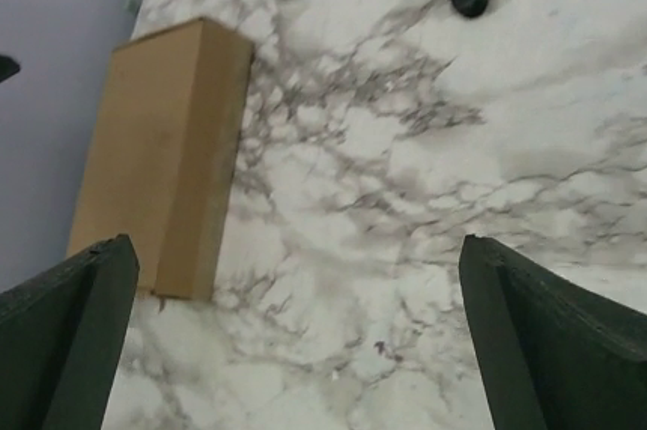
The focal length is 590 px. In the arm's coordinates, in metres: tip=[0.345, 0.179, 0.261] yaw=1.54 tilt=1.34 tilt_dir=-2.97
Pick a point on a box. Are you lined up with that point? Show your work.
Box: at (160, 163)
Going straight down, the gripper lands at: (604, 338)
Offset right in the image ≈ -0.338 m
Offset up in the image ≈ 0.182 m
Image right, in the arm's axes = (cos(yaw), sin(yaw)) = (cos(1.54), sin(1.54)) = (0.031, 1.000)
Image up, in the arm's axes = (-sin(yaw), cos(yaw)) = (-1.000, 0.031)
Move = offset right × image right + offset up × image up = -0.338 × (0.031, 1.000) + 0.182 × (-1.000, 0.031) = (-0.192, -0.332) m
Goal = tip + move = (0.345, 0.179) + (-0.192, -0.332) = (0.153, -0.153) m
Distance to move = √((-0.192)² + (-0.332)²) = 0.384 m
Lined up (within 0.02 m)? 0.384 ≥ 0.02, so no
